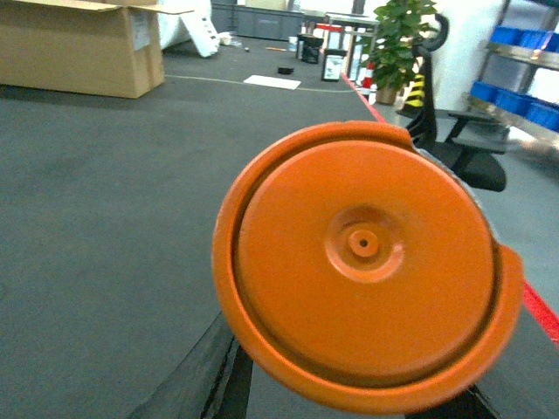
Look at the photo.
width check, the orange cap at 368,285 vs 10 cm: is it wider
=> no
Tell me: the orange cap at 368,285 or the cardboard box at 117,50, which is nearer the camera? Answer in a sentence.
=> Between the orange cap at 368,285 and the cardboard box at 117,50, the one closer to the camera is the orange cap.
